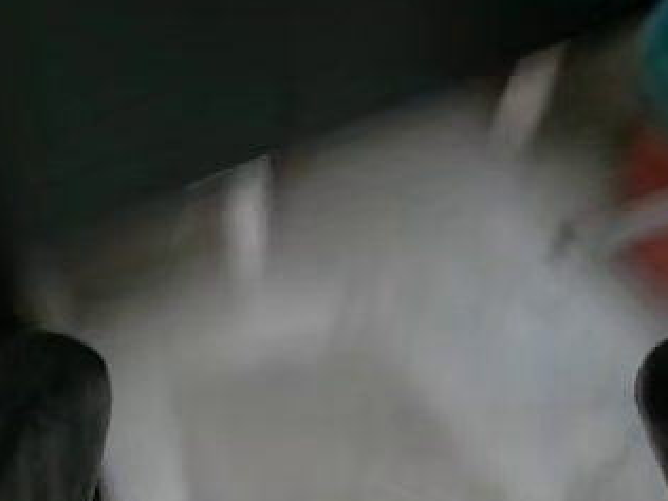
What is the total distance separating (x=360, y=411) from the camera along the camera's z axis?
0.828 metres

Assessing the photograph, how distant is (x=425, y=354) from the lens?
2.834ft

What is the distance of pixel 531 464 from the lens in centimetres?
79.8

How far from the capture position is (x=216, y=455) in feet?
2.627

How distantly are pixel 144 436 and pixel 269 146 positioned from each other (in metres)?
0.298

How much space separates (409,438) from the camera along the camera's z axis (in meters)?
0.813

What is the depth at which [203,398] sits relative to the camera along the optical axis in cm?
83.3

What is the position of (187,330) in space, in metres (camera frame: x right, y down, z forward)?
(-0.150, 0.082, 0.876)

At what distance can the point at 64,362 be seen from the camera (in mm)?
88

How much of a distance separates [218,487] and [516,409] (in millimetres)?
295

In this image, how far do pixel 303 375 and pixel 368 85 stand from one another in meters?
0.286

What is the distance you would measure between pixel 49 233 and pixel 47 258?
0.023 meters

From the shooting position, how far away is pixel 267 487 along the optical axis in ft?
2.573

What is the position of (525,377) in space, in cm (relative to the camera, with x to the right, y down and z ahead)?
(19.0, 12.6, 85.0)

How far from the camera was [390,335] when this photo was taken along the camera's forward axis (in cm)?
87.7

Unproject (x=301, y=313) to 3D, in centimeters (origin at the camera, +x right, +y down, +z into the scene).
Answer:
(-3.4, 6.6, 89.1)

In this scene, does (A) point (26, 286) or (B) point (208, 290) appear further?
(B) point (208, 290)

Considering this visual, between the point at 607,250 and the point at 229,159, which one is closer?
the point at 229,159

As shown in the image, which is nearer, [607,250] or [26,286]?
[26,286]

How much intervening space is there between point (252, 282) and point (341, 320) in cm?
10.4

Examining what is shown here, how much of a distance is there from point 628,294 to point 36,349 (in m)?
0.885
